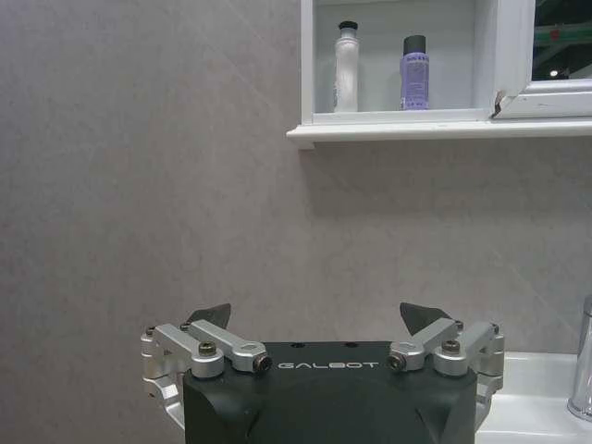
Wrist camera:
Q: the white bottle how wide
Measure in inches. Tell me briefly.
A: 1.4in
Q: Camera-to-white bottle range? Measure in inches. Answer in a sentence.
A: I'd say 22.3in.
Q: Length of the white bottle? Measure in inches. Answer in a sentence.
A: It comes to about 5.6in.
